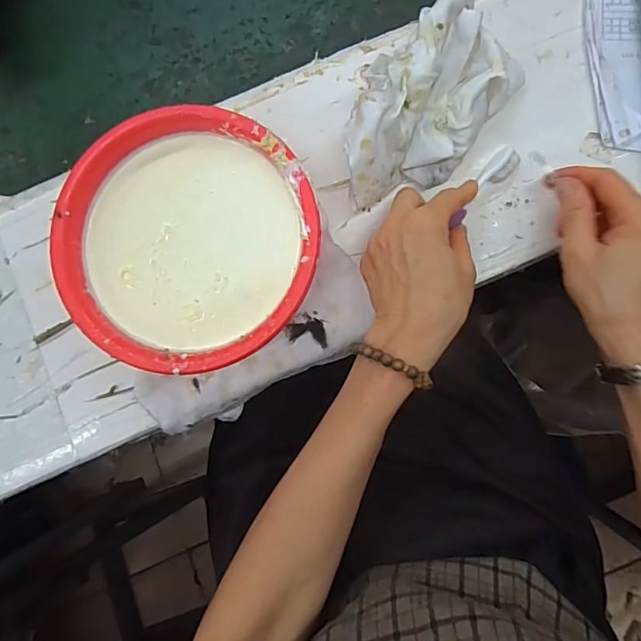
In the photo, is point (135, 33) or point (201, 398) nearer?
point (201, 398)

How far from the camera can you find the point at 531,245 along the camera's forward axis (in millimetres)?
388

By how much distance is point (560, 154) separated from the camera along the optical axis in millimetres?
387

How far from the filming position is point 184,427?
411mm

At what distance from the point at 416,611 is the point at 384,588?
25 mm

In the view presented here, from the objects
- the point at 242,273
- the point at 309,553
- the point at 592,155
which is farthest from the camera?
the point at 592,155

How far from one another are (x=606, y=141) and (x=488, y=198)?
0.365 ft

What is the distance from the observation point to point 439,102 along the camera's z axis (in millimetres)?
364

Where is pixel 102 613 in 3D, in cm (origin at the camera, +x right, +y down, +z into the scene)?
(-47.0, 62.1, 109.9)

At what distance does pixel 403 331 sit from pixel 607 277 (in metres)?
0.14

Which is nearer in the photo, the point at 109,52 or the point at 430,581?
the point at 430,581

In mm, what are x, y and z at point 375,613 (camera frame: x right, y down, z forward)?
(32, 167, 294)

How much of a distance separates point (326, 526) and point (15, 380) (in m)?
0.29

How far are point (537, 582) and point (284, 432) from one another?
225mm

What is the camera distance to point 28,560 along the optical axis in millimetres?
824

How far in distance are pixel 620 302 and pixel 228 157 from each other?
295mm

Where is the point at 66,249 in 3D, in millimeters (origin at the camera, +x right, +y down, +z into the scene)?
(-188, -54, 342)

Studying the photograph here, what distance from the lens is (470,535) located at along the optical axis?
0.39m

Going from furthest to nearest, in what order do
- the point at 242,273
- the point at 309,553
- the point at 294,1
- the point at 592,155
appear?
1. the point at 294,1
2. the point at 592,155
3. the point at 242,273
4. the point at 309,553

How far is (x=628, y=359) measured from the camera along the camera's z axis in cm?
31.3

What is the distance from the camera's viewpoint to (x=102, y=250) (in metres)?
0.35

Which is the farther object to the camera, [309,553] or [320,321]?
[320,321]

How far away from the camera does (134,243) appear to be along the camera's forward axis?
352mm
